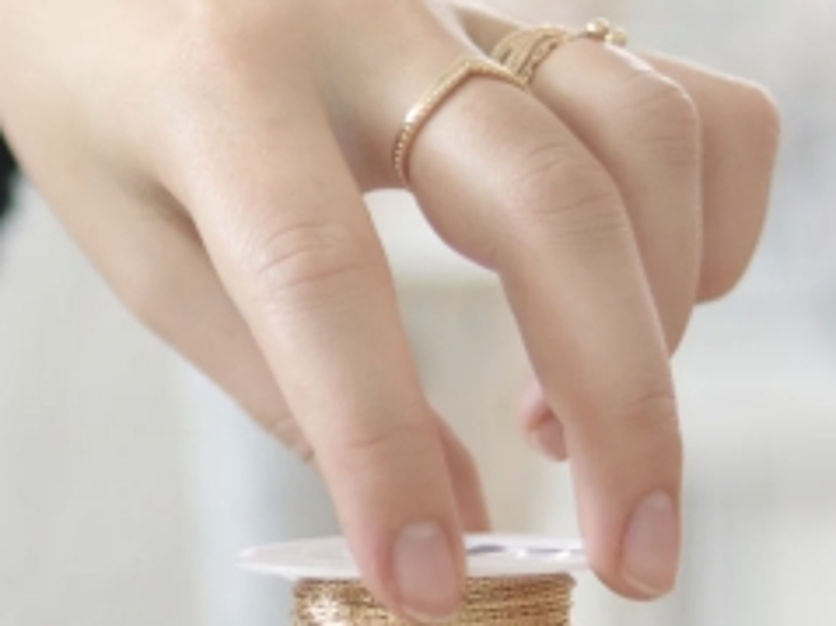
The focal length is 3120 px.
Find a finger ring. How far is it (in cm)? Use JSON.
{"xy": [543, 43], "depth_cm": 42.1}
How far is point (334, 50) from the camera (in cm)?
40.4
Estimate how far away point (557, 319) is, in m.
0.391
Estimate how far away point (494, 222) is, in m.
0.393
